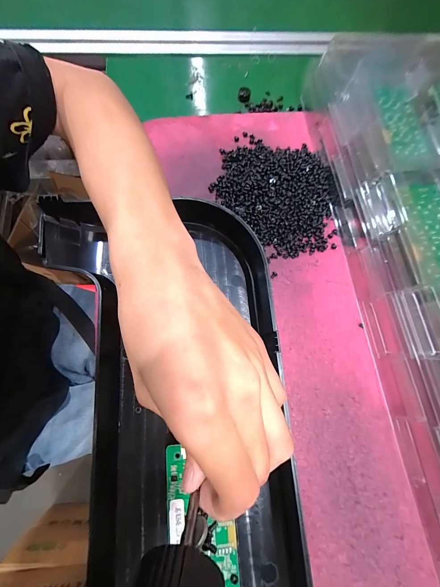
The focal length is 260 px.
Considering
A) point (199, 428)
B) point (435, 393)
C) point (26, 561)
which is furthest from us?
point (26, 561)

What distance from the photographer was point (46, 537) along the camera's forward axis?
2.193ft

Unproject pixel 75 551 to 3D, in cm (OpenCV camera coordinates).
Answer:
(-34.8, 60.8, 63.1)

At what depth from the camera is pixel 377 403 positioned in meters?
0.24

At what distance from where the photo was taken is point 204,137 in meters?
0.28

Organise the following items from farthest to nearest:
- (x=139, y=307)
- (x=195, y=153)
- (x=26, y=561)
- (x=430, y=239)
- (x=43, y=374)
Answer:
(x=26, y=561), (x=43, y=374), (x=195, y=153), (x=430, y=239), (x=139, y=307)

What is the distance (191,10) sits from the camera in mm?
516

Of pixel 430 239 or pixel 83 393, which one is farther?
pixel 83 393

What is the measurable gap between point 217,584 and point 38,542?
87.7 cm

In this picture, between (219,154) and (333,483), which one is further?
(219,154)

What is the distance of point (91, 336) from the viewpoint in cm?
37.0

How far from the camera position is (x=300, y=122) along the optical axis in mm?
298

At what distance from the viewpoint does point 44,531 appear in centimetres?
70.4

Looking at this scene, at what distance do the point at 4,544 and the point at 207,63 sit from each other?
1349 mm

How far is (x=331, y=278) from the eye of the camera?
0.26 metres

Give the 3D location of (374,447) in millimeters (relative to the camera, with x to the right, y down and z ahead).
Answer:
(127, 126, 233)

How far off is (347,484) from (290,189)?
10.32 inches

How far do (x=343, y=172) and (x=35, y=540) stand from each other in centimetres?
102.5

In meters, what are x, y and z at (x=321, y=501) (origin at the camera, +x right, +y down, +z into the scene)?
(0.078, 0.162, 0.219)

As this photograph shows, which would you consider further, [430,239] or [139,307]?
[430,239]

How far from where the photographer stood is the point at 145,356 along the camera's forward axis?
12.0 cm

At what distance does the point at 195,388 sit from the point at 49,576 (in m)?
0.81

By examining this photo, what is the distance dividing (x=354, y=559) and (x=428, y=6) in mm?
1391
